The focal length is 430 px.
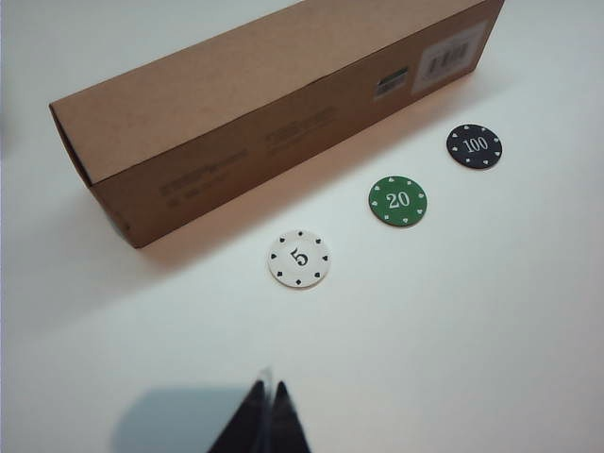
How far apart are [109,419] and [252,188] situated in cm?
15.5

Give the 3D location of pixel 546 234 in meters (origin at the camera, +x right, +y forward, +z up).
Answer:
(0.153, 0.278, -0.004)

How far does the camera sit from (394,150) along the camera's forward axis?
1.008 ft

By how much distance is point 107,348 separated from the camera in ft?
0.777

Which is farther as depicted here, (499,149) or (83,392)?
(499,149)

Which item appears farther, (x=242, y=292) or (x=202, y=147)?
(x=242, y=292)

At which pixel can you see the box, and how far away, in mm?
(264, 105), 235 mm

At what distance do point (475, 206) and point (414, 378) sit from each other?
4.82 inches

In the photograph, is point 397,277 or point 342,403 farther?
point 397,277

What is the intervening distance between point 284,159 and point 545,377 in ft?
0.654

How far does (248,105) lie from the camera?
0.770ft

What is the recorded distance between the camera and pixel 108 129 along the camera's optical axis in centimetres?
22.3

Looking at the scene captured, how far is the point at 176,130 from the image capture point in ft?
0.736

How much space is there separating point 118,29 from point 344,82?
8.58 inches

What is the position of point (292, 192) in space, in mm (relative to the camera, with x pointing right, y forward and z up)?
(-12, 288, 24)

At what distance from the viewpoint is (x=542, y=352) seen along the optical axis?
0.243m

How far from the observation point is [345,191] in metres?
0.290

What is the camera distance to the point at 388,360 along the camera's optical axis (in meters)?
0.238
